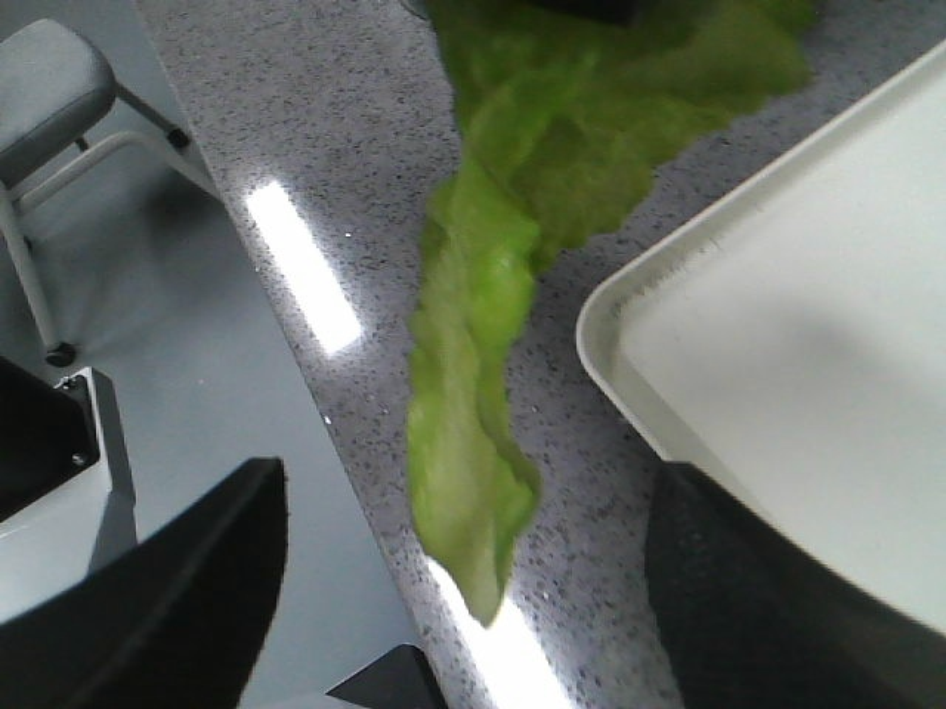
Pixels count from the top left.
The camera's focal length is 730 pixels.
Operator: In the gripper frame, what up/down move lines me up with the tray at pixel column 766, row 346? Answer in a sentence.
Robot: The up/down offset of the tray at pixel column 766, row 346 from the tool axis, in the tool frame, is 3.9 cm down.
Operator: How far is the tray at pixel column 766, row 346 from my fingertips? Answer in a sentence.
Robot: The gap from the gripper tips to the tray at pixel column 766, row 346 is around 20.8 cm.
